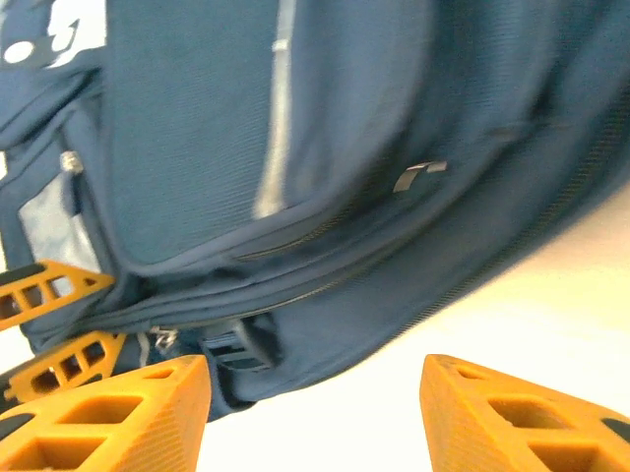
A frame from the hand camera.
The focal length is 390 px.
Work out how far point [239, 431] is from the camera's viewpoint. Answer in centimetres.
That's 22.2 cm.
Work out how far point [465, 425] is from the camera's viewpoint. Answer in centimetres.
That's 6.9 cm.
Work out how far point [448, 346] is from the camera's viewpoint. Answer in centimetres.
That's 16.6 cm.
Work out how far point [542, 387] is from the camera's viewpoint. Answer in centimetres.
That's 7.4 cm.
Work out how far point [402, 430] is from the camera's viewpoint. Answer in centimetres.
That's 17.2 cm.
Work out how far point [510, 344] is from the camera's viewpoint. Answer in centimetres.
That's 15.4 cm.
